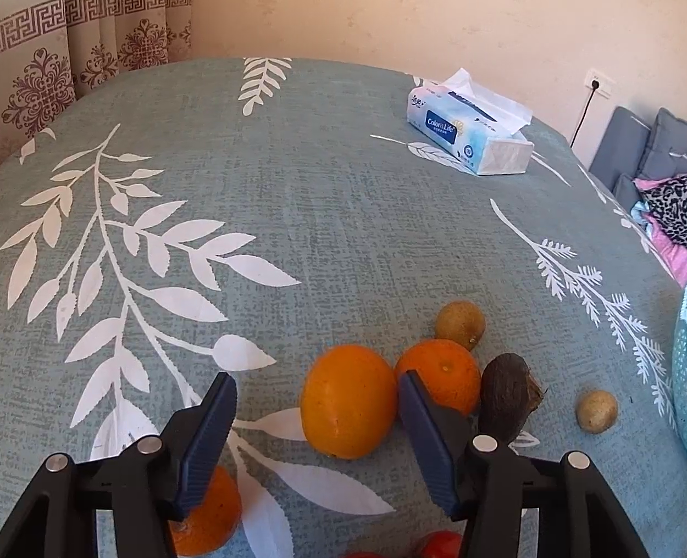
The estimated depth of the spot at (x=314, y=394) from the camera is 4.5 inches.
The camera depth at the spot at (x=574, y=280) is 9.0 inches.
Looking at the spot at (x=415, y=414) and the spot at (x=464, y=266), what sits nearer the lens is the spot at (x=415, y=414).
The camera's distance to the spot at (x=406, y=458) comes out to 5.0 inches.
